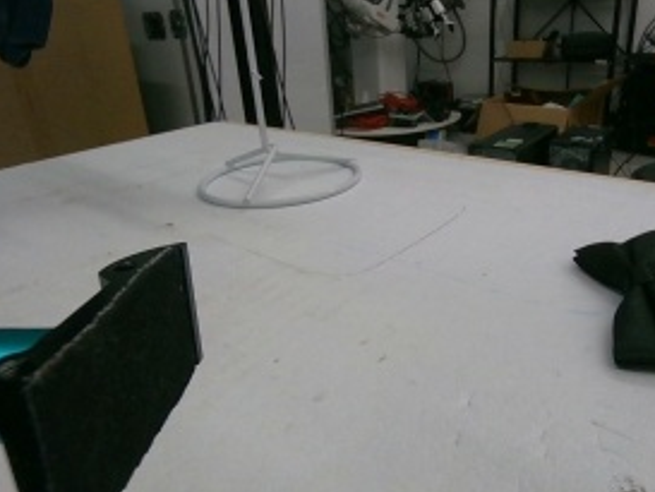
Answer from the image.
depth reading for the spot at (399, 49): 3.23 m
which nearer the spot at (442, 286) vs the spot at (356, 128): the spot at (442, 286)
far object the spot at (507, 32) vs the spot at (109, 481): the spot at (507, 32)
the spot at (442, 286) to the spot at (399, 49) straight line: 3.25 m
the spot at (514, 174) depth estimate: 0.41 m
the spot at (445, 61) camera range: 3.34 m
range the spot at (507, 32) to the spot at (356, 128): 1.14 m
